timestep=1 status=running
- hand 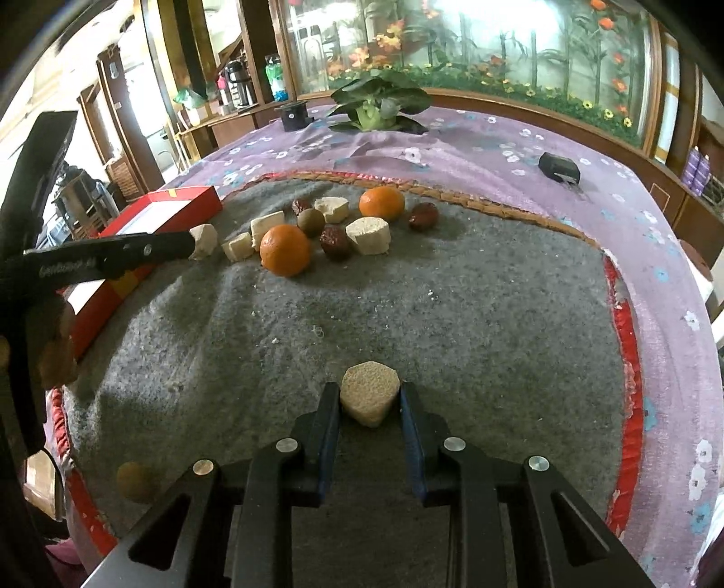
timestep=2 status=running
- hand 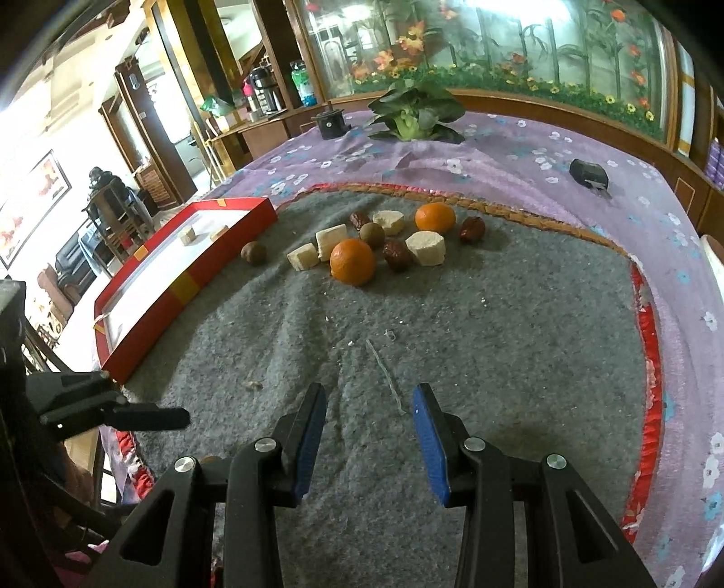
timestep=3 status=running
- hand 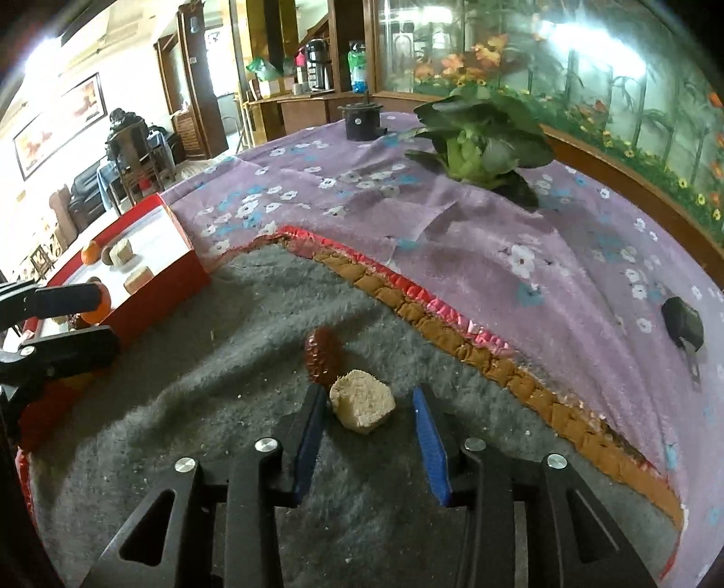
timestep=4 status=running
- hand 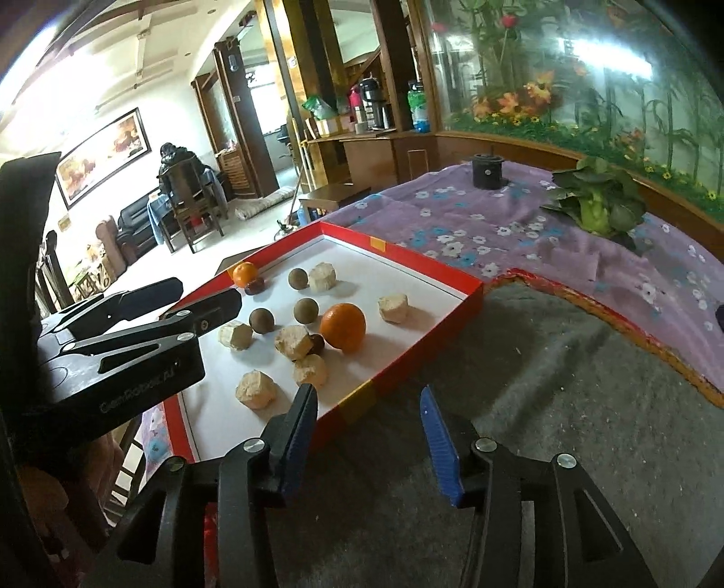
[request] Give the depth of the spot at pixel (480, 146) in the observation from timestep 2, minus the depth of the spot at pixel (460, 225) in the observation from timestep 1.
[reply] 16 cm
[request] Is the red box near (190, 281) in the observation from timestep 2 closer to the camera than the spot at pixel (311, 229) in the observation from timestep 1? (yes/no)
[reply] no
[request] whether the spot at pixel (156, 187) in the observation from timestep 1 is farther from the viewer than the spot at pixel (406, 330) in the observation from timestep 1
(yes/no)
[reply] yes
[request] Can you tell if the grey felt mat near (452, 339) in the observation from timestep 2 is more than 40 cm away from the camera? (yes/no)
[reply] no
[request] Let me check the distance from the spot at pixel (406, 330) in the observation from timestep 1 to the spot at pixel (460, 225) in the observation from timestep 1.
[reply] about 11 cm
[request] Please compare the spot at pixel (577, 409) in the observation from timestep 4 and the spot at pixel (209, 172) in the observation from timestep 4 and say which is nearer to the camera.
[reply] the spot at pixel (577, 409) in the observation from timestep 4
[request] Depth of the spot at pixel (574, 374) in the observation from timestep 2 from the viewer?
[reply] about 13 cm
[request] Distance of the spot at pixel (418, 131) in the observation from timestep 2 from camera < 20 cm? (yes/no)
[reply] no
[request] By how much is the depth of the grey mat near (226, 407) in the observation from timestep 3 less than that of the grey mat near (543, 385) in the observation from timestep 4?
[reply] 4 cm
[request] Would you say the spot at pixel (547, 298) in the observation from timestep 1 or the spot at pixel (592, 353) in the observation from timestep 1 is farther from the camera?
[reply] the spot at pixel (547, 298) in the observation from timestep 1
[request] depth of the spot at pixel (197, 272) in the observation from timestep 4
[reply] about 215 cm
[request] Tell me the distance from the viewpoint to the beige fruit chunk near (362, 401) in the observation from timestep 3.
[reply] about 11 cm
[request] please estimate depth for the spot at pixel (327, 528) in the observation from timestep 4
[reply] about 13 cm
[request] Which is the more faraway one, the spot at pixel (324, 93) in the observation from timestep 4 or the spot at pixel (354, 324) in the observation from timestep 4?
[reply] the spot at pixel (324, 93) in the observation from timestep 4
